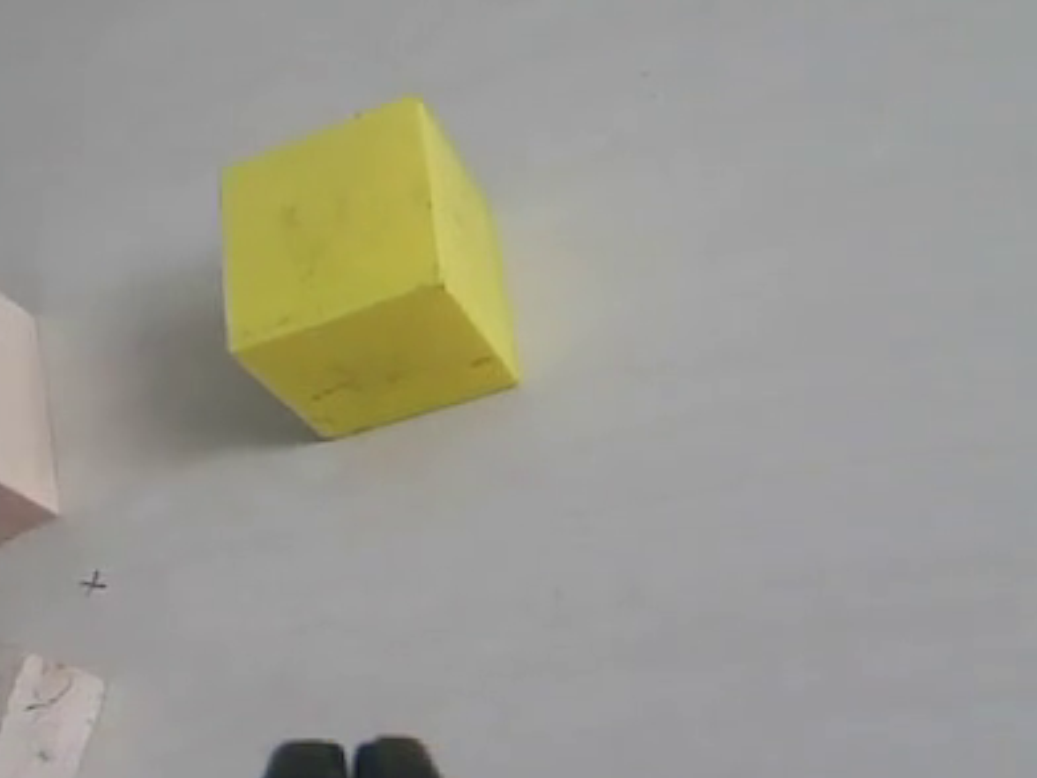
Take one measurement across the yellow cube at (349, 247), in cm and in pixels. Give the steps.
True size ≈ 8.3 cm
Opposite edges: (316, 133), (401, 420)
Size in pixels = √((401 − 316)² + (420 − 133)²) = 299 px
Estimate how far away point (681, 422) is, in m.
0.34
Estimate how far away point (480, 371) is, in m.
0.36
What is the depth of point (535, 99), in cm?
39.9
